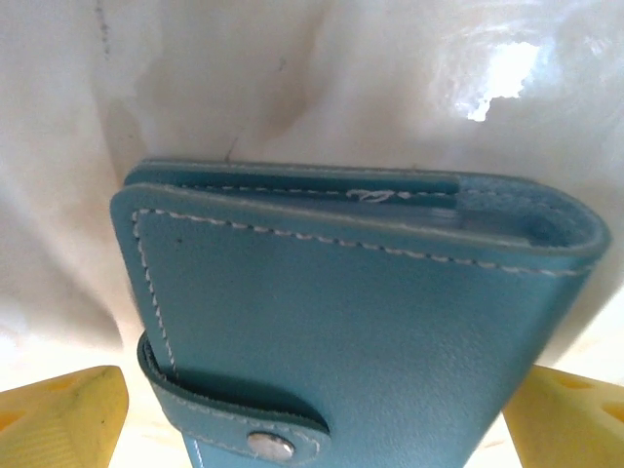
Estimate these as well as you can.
lateral and vertical end effector move to the card holder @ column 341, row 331	right by 0 centimetres, up by 3 centimetres
estimated depth of the card holder	6 centimetres
